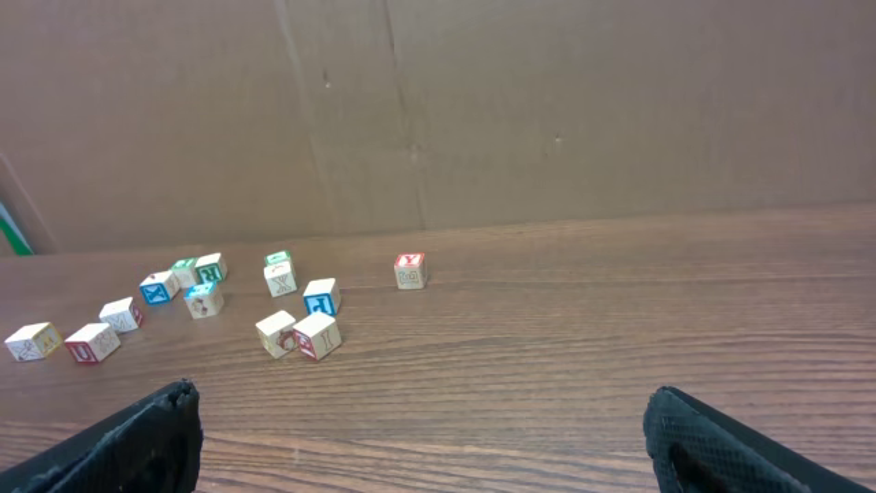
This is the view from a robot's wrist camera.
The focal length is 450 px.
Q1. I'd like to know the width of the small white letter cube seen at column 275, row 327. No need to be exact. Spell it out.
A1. thirty-two millimetres

